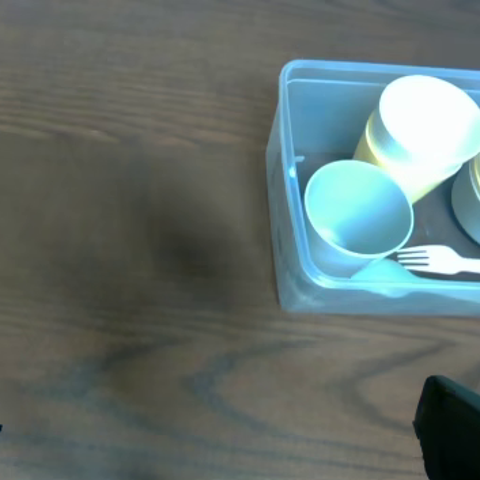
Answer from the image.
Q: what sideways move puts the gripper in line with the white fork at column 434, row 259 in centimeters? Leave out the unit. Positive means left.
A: -20.0
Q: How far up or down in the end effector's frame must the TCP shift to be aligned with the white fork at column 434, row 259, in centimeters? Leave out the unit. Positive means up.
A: -10.2
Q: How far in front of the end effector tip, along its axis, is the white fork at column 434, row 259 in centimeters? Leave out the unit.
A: 25.9
